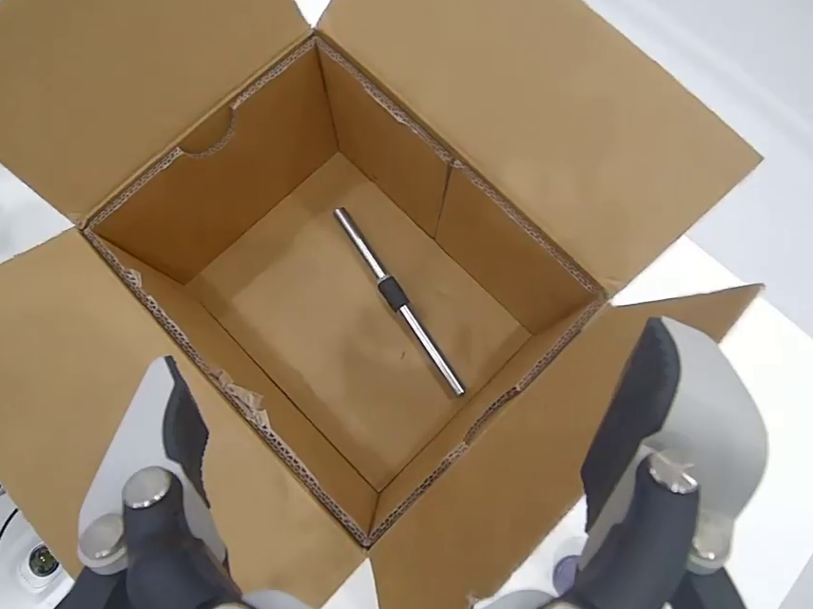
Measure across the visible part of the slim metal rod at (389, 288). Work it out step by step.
True size ≈ 22.5 cm
Endpoints: (334, 211), (464, 393)
Apparent size = √((464 - 334)² + (393 - 211)²) = 224 px
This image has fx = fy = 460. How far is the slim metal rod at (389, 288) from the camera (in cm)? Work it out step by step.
Depth = focal length · true size / apparent size = 460 · 22.5 / 224 = 46.2 cm
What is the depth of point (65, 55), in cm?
27.6
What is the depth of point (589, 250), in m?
0.302
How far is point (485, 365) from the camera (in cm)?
45.5
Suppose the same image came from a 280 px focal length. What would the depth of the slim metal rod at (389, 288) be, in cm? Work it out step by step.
Depth = focal length · true size / apparent size = 280 · 22.5 / 224 = 28.1 cm
